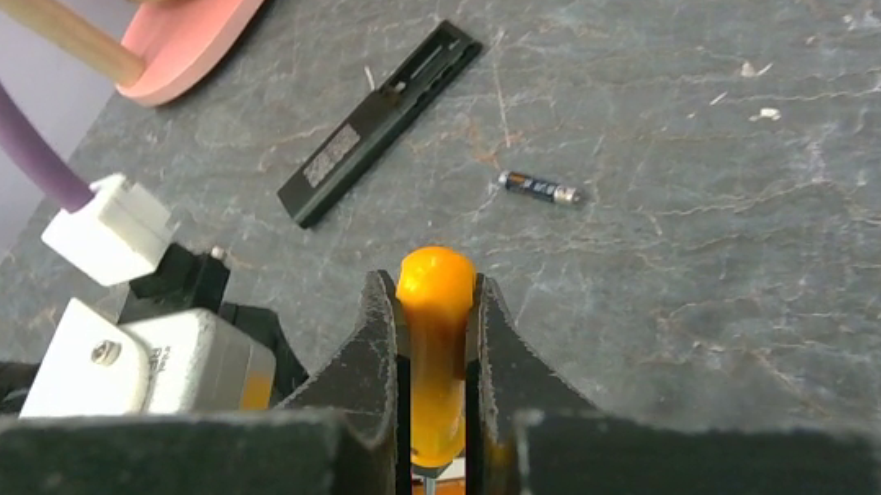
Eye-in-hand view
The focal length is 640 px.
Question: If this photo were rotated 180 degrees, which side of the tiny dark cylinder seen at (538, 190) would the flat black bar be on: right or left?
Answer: right

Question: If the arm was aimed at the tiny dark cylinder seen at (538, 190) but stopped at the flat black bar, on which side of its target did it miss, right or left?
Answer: left

